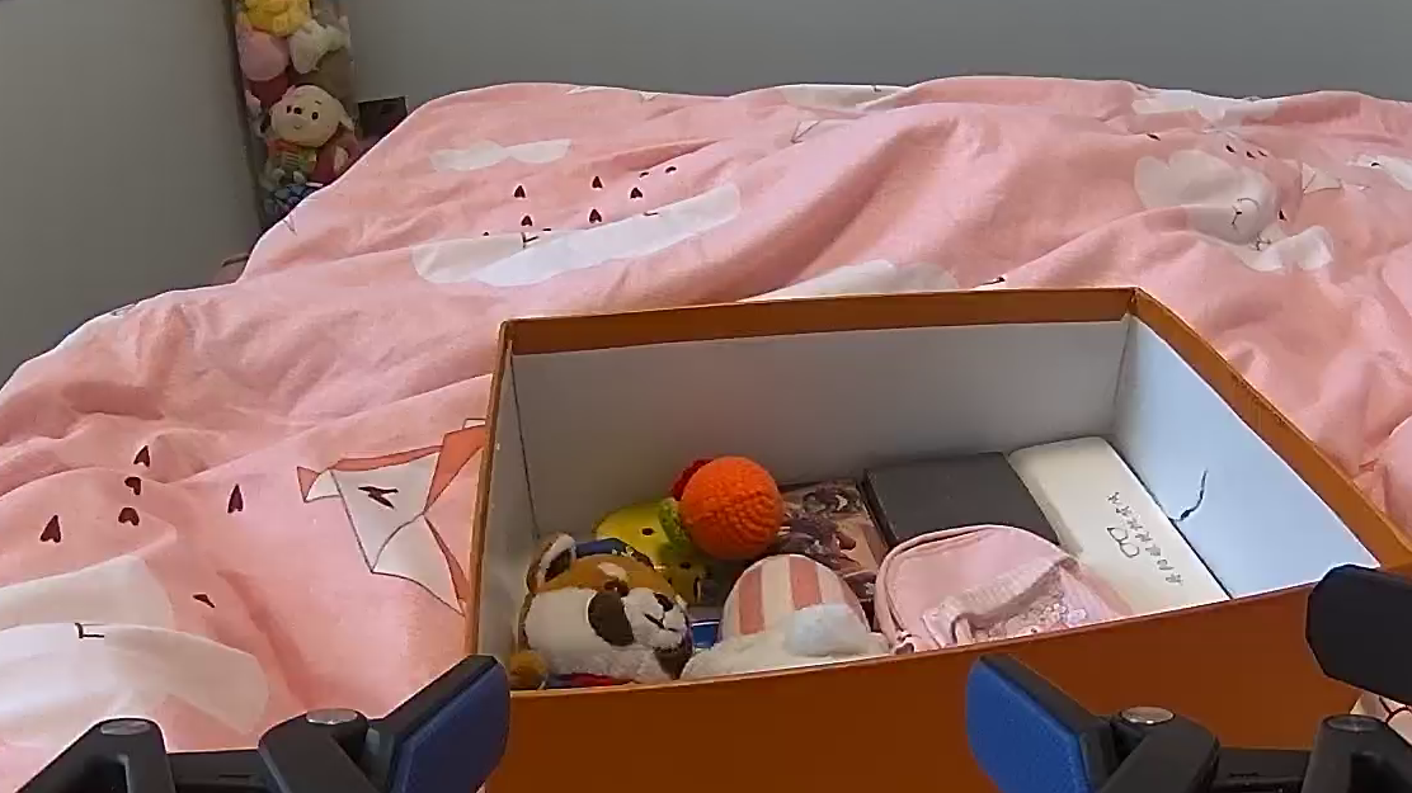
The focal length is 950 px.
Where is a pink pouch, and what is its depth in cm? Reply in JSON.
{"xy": [1001, 595], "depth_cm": 32.6}
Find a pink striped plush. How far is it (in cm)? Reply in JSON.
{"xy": [785, 605], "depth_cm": 32.1}
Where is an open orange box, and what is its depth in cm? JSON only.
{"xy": [734, 777], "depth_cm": 23.8}
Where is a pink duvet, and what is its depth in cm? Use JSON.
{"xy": [988, 194], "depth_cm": 60.7}
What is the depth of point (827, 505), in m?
0.433
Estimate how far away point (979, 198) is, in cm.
60.6
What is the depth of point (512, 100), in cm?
104.8
